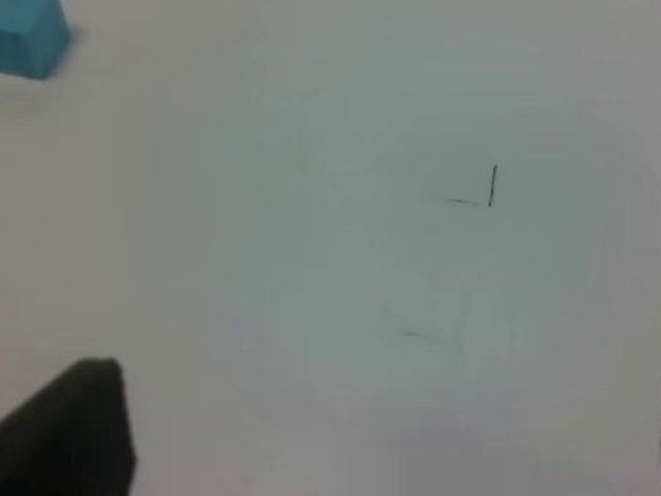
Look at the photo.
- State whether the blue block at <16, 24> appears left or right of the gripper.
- Hmm, left.
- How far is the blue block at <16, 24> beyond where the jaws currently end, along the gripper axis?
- 13.5 in forward.
